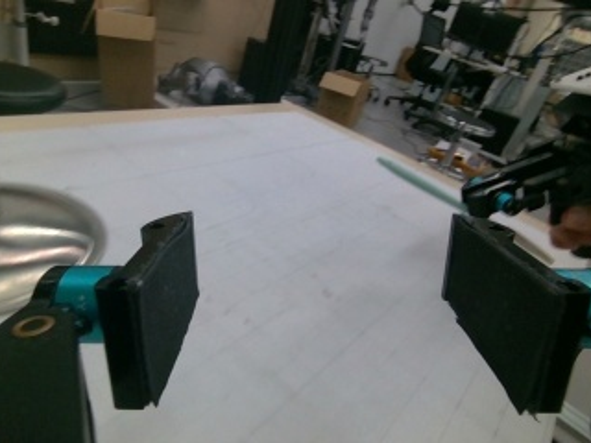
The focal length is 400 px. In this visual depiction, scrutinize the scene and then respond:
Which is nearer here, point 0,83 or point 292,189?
point 292,189

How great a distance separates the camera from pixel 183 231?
91mm

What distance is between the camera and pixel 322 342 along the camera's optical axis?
26.4 centimetres

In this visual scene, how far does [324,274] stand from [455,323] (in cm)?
11.1

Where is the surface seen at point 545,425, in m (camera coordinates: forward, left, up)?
(0.257, -0.159, -0.130)

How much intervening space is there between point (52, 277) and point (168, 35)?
3.05 meters

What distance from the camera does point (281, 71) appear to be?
1519 millimetres

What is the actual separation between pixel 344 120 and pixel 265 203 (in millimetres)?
2751

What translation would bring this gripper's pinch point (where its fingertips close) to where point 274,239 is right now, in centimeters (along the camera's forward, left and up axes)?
(24.1, 2.5, -0.8)

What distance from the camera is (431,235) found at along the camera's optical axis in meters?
0.45

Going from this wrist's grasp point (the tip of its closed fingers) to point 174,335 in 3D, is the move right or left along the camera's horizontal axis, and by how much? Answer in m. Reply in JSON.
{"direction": "left", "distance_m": 0.032}

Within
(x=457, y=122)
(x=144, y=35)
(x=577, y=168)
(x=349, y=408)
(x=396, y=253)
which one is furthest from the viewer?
(x=457, y=122)

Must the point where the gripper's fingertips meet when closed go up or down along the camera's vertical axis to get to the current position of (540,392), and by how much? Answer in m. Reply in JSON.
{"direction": "down", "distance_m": 0.023}

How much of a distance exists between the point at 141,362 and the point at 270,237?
0.29 meters

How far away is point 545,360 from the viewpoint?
7.0 centimetres

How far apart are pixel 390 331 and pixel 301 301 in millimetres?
67

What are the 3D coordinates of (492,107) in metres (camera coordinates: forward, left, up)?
(3.333, -1.614, 0.934)

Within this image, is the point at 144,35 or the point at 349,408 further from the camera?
the point at 144,35

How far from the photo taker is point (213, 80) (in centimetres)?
247.5

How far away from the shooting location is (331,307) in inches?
11.74

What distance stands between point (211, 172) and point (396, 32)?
164.57 inches

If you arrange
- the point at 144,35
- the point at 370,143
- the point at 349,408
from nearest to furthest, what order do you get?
the point at 349,408
the point at 370,143
the point at 144,35

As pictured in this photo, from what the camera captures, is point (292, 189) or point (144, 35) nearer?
point (292, 189)

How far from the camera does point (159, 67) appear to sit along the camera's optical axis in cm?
278.6

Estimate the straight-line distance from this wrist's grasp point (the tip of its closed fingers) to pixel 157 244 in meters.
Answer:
0.05

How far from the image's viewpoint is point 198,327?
247 mm

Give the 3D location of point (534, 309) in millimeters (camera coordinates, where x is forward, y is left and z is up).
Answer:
(73, -43, -16)
